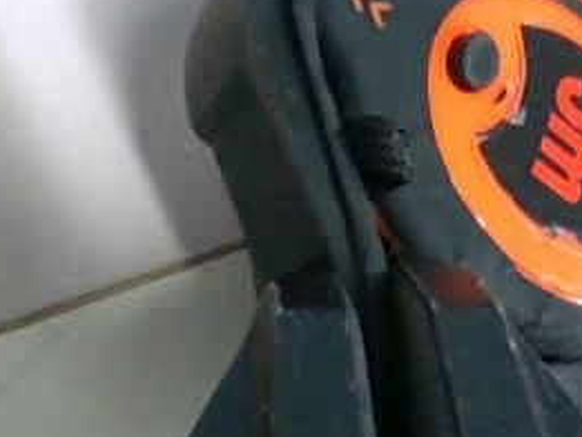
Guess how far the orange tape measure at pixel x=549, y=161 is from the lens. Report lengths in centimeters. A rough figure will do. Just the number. 11
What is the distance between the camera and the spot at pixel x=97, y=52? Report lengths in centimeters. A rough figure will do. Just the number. 15
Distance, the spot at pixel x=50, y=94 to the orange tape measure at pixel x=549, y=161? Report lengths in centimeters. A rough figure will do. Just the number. 8
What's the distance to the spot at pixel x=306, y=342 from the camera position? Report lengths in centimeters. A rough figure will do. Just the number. 7
